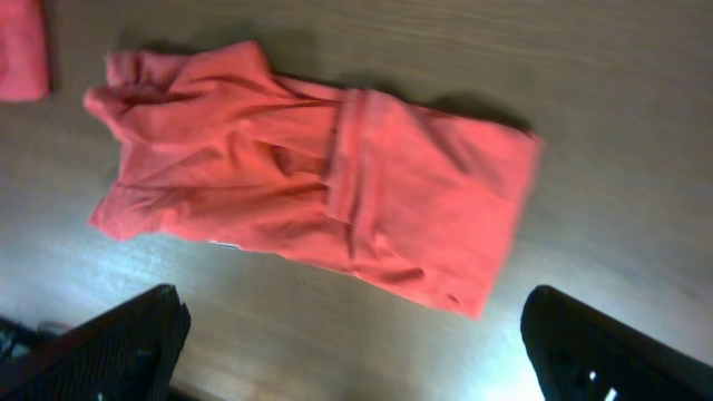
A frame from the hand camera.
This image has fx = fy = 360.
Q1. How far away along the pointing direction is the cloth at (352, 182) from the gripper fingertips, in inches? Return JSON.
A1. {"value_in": 9.9}

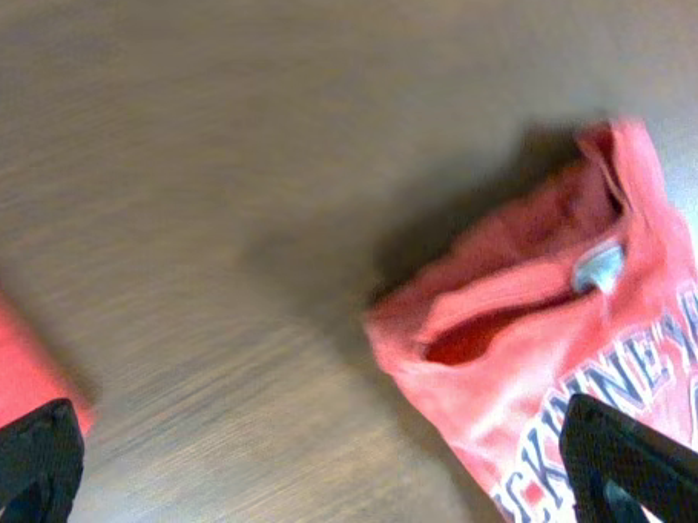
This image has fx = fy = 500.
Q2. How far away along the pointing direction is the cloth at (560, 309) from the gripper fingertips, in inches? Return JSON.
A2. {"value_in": 5.9}

